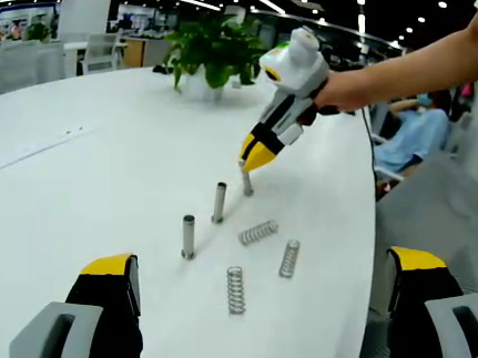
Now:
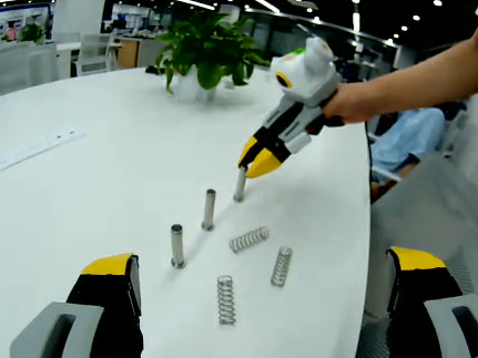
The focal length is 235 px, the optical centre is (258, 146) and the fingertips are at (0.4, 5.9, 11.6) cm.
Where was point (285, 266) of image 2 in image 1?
[293, 258]
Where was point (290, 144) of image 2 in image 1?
[282, 136]
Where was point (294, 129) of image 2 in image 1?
[285, 120]
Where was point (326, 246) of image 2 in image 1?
[333, 240]
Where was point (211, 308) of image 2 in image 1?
[220, 299]
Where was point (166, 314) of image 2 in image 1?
[174, 307]
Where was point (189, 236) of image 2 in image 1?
[198, 229]
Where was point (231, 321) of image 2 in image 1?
[240, 310]
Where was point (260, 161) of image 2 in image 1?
[254, 154]
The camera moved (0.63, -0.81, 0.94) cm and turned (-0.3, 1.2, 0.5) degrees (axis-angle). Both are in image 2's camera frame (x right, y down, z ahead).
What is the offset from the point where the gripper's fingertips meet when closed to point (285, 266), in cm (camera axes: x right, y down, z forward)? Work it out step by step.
Same point in image 1: (293, 258)
Lens distortion: too large to triangulate
Depth ≈ 24.7 cm
Right of the camera ≈ 3.1 cm
Down from the camera ≈ 14.0 cm
Offset = (right, down, depth) - fingertips = (3.1, 14.0, 24.7) - (0.4, 5.9, 11.6) = (2.7, 8.1, 13.1) cm
Would the fingertips close on that exact spot? no
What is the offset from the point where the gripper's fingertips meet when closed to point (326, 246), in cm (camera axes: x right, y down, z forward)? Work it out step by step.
Same point in image 1: (333, 240)
Lens distortion: too large to triangulate
Depth ≈ 29.5 cm
Right of the camera ≈ 9.4 cm
Down from the camera ≈ 13.9 cm
Offset = (right, down, depth) - fingertips = (9.4, 13.9, 29.5) - (0.4, 5.9, 11.6) = (9.0, 8.0, 17.9) cm
Would the fingertips close on that exact spot? no
